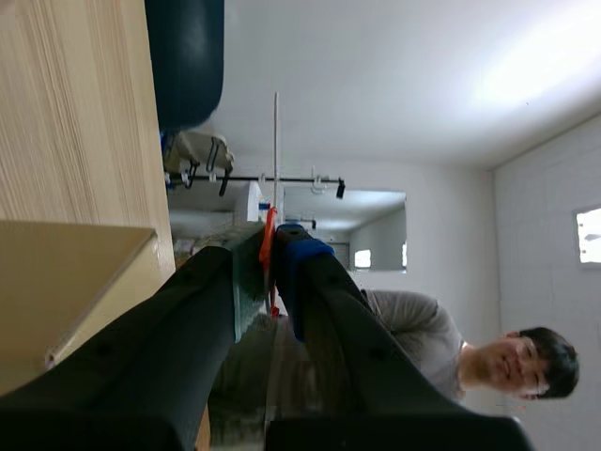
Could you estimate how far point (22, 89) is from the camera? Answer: 234 millimetres
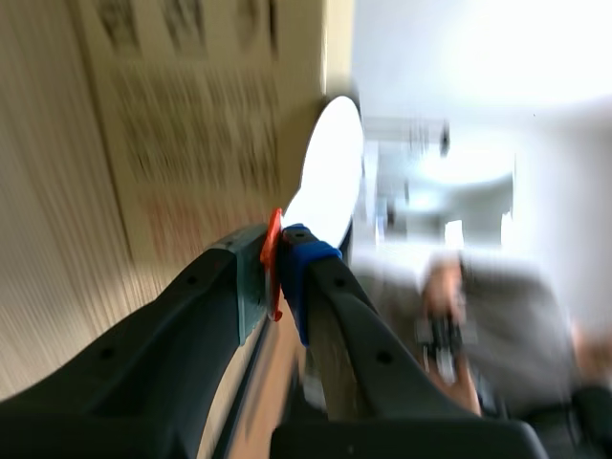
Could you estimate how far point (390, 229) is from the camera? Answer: 2591 millimetres
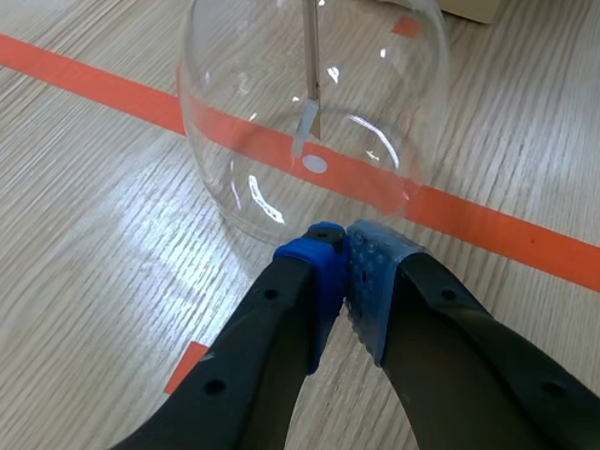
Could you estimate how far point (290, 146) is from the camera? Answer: 215 millimetres
